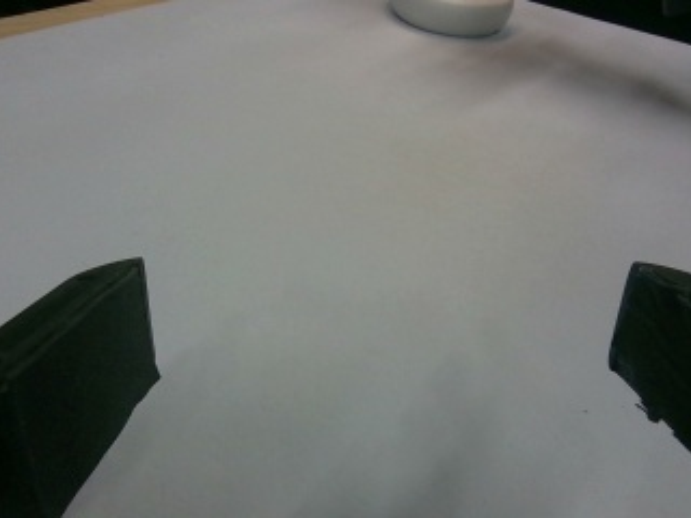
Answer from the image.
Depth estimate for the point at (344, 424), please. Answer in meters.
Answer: Its depth is about 0.160 m.
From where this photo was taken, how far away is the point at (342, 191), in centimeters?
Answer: About 25.3 cm from the camera.
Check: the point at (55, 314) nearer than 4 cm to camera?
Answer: No.
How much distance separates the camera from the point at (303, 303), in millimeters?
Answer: Around 196 mm.
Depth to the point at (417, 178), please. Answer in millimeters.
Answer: Looks like 269 mm.
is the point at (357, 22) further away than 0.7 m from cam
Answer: No.
